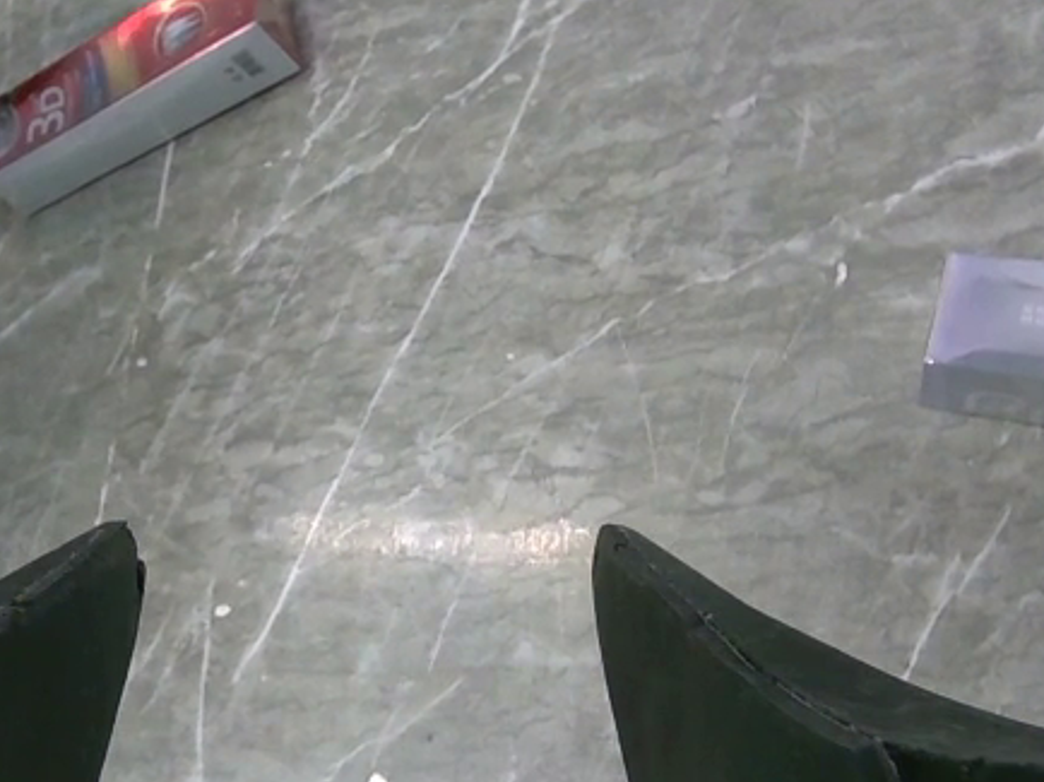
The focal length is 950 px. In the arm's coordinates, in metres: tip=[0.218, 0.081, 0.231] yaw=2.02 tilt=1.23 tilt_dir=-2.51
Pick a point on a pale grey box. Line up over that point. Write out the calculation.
Pale grey box: at (1037, 340)
Spot straight below the gripper: (671, 652)
Offset right in the picture ≈ 0.122 m
Offset up in the picture ≈ 0.081 m
Picture right, in the arm's axes = (cos(yaw), sin(yaw)) = (cos(2.02), sin(2.02)) = (-0.434, 0.901)
Picture up, in the arm's axes = (-sin(yaw), cos(yaw)) = (-0.901, -0.434)
Move = offset right * picture right + offset up * picture up = 0.122 * (-0.434, 0.901) + 0.081 * (-0.901, -0.434) = (-0.126, 0.075) m
New position = tip + move = (0.218, 0.081) + (-0.126, 0.075) = (0.092, 0.156) m
Distance to move = sqrt((-0.126)^2 + 0.075^2) = 0.147 m
Lined up before moving (within 0.02 m)? 0.147 >= 0.02, so no
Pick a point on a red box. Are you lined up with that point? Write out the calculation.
Red box: at (215, 39)
Spot straight below the gripper: (671, 652)
Offset right in the picture ≈ -0.187 m
Offset up in the picture ≈ 0.300 m
Picture right, in the arm's axes = (cos(yaw), sin(yaw)) = (cos(2.02), sin(2.02)) = (-0.434, 0.901)
Picture up, in the arm's axes = (-sin(yaw), cos(yaw)) = (-0.901, -0.434)
Move = offset right * picture right + offset up * picture up = -0.187 * (-0.434, 0.901) + 0.300 * (-0.901, -0.434) = (-0.189, -0.299) m
New position = tip + move = (0.218, 0.081) + (-0.189, -0.299) = (0.029, -0.218) m
Distance to move = sqrt((-0.189)^2 + (-0.299)^2) = 0.354 m
Lined up (within 0.02 m)? 0.354 >= 0.02, so no
